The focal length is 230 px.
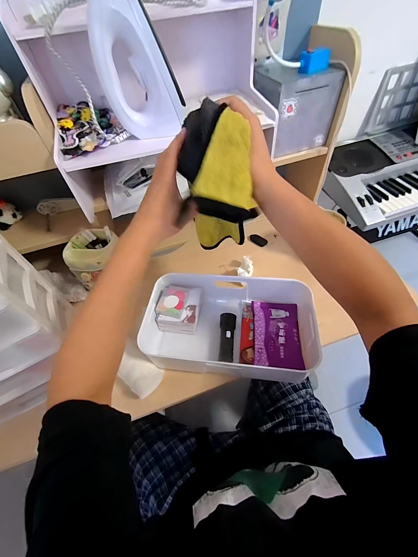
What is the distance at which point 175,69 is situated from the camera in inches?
20.23

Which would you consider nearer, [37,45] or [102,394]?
[102,394]

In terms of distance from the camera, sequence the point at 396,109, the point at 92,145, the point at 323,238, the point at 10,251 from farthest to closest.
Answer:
the point at 396,109
the point at 92,145
the point at 10,251
the point at 323,238

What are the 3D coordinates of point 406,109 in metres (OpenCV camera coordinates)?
(0.769, -0.658, 0.915)

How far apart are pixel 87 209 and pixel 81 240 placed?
101 mm

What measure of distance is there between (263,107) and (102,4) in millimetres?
287

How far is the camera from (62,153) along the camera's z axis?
40.9 centimetres

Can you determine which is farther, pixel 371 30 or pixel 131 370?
pixel 371 30

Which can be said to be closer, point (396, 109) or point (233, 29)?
point (233, 29)

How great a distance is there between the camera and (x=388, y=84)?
840mm

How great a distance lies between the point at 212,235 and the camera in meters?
0.405

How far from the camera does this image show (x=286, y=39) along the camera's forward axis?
0.544m

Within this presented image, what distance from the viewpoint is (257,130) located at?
0.935 ft

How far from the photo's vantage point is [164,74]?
368mm

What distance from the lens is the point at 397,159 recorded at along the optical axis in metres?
0.852

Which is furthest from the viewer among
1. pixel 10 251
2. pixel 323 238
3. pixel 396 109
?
pixel 396 109

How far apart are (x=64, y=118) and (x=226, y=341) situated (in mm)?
516

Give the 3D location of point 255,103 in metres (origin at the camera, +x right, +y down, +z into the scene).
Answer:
(0.093, -0.350, 0.468)

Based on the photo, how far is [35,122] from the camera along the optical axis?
38.8 centimetres

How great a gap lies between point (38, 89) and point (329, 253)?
54.2 centimetres

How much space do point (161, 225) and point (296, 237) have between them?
0.589 feet

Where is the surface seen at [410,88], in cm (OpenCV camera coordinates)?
(75.0, -70.6, 87.4)

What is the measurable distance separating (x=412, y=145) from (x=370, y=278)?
97.3 cm
